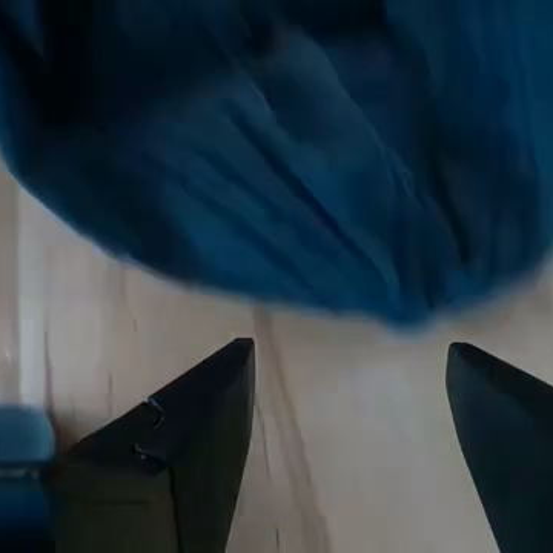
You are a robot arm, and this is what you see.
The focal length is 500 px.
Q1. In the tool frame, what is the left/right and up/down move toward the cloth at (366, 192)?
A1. Right 0.4 centimetres, up 3.0 centimetres.

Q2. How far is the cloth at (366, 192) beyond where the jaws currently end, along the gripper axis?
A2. About 4.6 centimetres.

